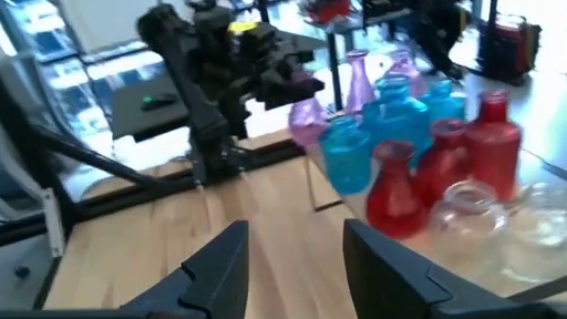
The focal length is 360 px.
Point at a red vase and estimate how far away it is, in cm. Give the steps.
Position in the image: (395, 211)
Endpoints: (382, 142), (402, 237)
Span in pixels = sqrt((402 - 382)^2 + (237 - 142)^2) = 97 px
Actual span ≈ 10.7 cm
Distance = focal length * actual span / span in pixels = 360 * 10.7 / 97 = 39.7 cm
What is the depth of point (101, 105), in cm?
330.5
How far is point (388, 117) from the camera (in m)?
0.446
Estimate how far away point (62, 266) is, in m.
0.718
